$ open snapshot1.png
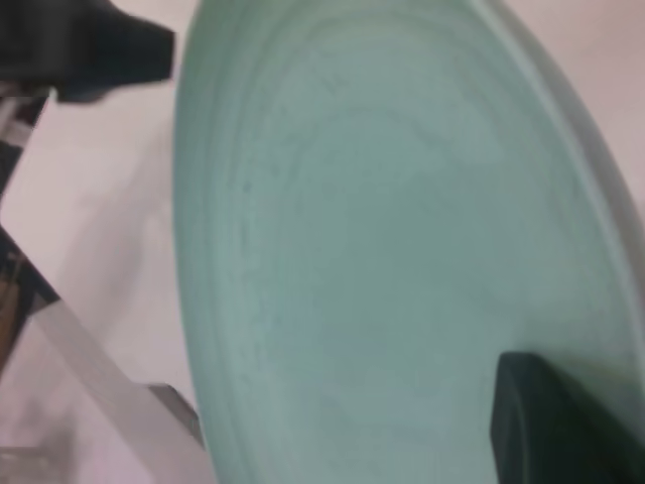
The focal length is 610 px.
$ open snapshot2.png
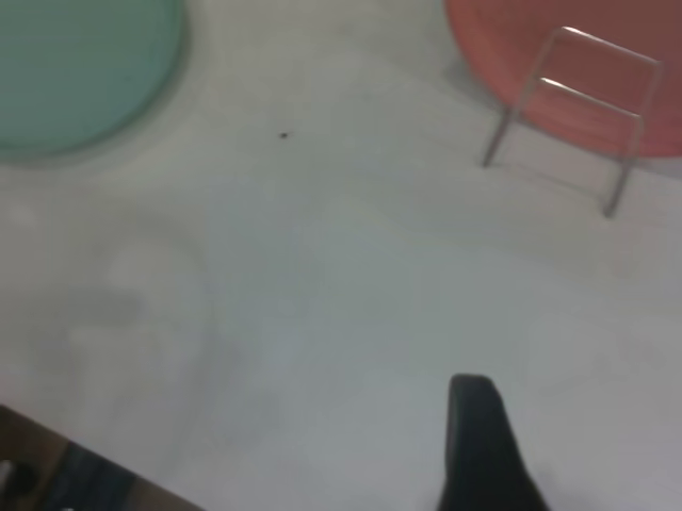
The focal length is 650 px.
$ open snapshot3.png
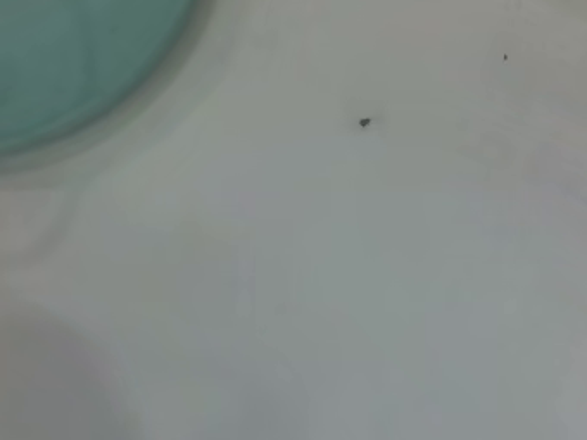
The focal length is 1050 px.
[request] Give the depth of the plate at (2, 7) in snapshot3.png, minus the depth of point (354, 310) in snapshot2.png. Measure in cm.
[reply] 10.9 centimetres
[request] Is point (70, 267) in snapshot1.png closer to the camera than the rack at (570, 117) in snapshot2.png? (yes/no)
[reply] no
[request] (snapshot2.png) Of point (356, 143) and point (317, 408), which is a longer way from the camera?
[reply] point (356, 143)
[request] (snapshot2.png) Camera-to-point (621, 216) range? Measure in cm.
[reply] ~42.0 centimetres
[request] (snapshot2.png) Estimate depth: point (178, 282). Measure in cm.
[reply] ~43.6 centimetres
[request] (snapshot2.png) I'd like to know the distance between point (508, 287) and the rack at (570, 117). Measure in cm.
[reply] ~12.6 centimetres
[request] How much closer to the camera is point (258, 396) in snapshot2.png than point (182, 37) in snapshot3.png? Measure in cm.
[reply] 9.7 centimetres
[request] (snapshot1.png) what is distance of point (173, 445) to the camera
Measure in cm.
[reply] ~106.0 centimetres
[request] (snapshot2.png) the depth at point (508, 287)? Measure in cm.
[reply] ~41.1 centimetres
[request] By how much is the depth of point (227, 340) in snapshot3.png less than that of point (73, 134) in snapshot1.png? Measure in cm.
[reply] 27.4 centimetres
